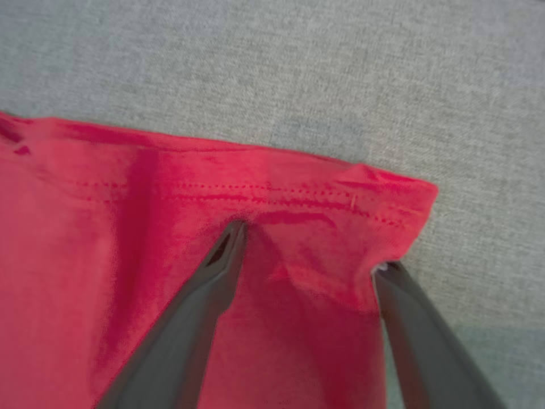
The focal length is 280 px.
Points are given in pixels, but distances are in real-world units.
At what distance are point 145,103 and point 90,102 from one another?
0.083 ft

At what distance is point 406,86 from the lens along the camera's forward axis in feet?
0.32

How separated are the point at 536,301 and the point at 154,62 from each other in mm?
170

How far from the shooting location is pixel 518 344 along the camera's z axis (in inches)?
3.43

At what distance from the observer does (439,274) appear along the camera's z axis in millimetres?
93

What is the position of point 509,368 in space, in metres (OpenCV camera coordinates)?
(0.082, 0.057, 0.088)

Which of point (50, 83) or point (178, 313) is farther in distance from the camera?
point (50, 83)

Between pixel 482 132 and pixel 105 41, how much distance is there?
0.16 metres

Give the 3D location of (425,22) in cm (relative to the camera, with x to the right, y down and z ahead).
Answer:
(5.5, -6.6, 9.4)

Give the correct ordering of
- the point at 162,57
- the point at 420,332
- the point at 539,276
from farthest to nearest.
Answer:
the point at 162,57 → the point at 539,276 → the point at 420,332

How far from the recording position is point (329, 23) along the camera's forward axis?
101 mm

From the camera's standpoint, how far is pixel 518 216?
88 millimetres

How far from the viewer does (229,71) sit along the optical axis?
0.11 meters

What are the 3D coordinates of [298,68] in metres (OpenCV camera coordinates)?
(0.010, -0.051, 0.104)

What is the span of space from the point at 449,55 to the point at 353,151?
48 mm

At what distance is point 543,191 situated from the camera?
0.09 m

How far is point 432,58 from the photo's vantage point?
94 millimetres

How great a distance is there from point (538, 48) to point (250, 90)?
0.10m

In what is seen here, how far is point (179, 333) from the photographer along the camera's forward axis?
0.216 ft

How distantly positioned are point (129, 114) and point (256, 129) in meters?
0.06

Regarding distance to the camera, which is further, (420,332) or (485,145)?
(485,145)

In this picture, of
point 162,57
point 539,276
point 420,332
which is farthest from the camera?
point 162,57
